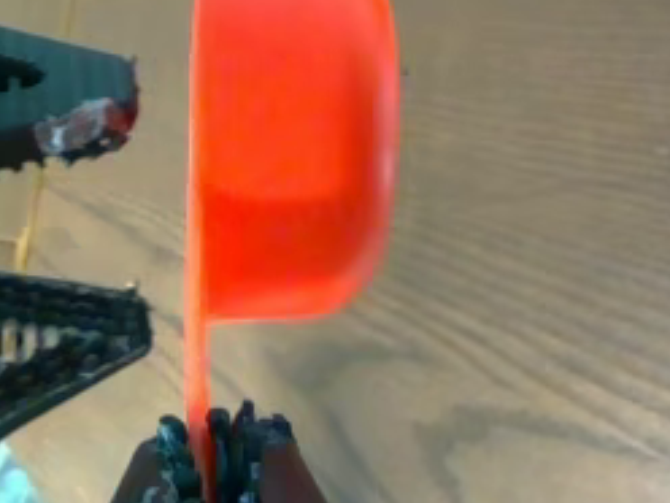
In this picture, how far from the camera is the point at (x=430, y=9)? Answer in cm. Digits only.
40.9
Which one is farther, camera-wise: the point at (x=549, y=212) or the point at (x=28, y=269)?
point at (x=28, y=269)
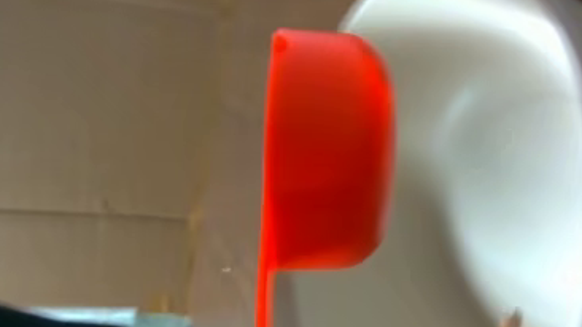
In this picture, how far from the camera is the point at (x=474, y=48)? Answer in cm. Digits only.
20.7
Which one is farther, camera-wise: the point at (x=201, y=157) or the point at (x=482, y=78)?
point at (x=201, y=157)
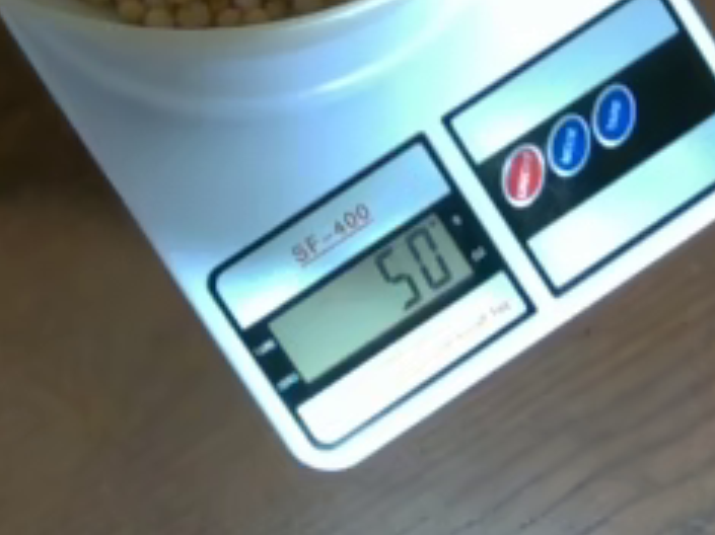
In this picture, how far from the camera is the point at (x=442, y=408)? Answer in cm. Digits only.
27.0
